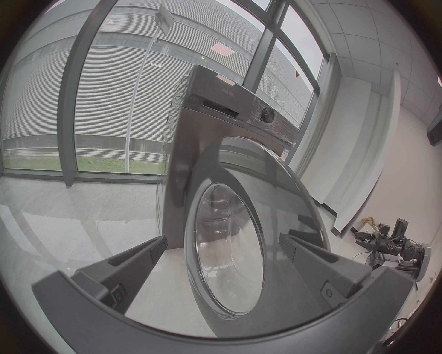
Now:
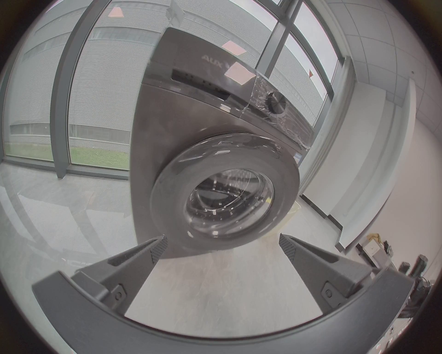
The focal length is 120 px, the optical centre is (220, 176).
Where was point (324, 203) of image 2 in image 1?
[317, 192]
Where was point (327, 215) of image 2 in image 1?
[321, 203]
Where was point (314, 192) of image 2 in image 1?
[307, 183]
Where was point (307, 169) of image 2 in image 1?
[299, 162]
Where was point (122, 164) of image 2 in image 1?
[129, 169]
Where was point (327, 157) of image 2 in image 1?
[317, 149]
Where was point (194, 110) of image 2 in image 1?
[216, 125]
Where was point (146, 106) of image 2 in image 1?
[185, 123]
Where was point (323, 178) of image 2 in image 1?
[315, 169]
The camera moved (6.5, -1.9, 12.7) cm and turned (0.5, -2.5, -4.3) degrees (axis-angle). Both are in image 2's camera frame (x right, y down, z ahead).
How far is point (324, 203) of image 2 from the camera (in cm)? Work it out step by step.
In image 1: (317, 192)
Lens distortion: too large to triangulate
Depth by eye ≈ 184.6 cm
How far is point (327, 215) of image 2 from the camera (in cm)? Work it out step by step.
In image 1: (321, 203)
Lens distortion: too large to triangulate
Depth by eye ≈ 178.4 cm
